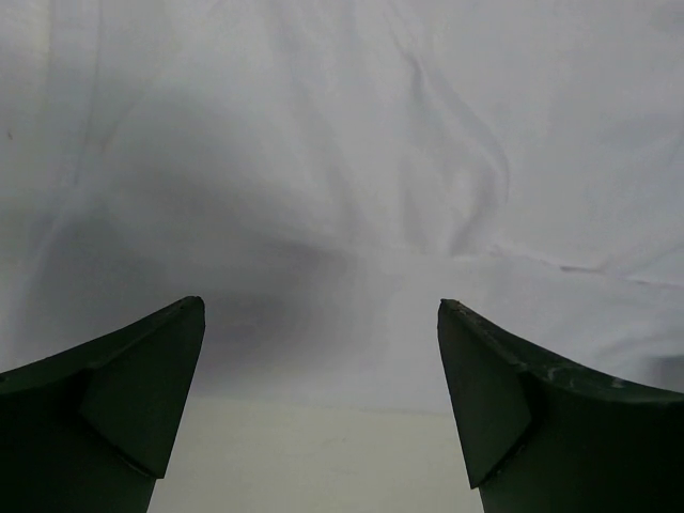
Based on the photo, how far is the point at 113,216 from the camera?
176 millimetres

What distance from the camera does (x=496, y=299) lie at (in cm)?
26.8

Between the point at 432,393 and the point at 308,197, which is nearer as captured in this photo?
the point at 308,197

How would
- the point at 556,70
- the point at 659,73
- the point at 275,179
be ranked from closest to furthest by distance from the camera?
the point at 275,179
the point at 556,70
the point at 659,73

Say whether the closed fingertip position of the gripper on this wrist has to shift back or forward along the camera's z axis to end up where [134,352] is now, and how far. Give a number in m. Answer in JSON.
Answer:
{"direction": "back", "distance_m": 0.050}

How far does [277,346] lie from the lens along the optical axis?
8.86 inches

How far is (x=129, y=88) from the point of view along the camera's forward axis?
0.162 m

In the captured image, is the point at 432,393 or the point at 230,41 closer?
the point at 230,41

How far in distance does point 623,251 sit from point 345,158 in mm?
224

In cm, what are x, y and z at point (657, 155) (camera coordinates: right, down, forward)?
(21.2, -6.9, 27.2)

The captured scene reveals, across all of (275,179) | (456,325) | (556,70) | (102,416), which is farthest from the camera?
(556,70)

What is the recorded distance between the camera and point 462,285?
25.4cm

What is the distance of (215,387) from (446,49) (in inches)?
8.08

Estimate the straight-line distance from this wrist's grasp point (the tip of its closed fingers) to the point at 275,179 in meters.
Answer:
0.073

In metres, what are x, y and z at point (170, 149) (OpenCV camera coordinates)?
(-0.068, -0.047, 0.174)

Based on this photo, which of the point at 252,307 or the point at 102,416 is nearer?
the point at 102,416

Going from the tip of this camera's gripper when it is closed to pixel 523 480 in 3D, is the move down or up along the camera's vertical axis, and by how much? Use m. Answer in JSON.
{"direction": "down", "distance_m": 0.026}

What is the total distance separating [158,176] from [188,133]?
2.2 cm

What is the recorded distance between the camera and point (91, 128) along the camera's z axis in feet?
0.533

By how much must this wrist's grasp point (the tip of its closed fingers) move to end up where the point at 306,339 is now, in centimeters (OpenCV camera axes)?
(-1.0, 2.6, 8.0)

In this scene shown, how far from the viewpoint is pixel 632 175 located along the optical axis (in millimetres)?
270

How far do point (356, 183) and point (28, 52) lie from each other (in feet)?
0.455

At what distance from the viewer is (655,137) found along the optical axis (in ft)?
0.871

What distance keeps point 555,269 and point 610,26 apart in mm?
143

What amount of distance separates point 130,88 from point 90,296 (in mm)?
91

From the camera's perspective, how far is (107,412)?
0.290 feet

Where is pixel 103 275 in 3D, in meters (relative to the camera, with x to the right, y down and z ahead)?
(-0.101, 0.006, 0.183)
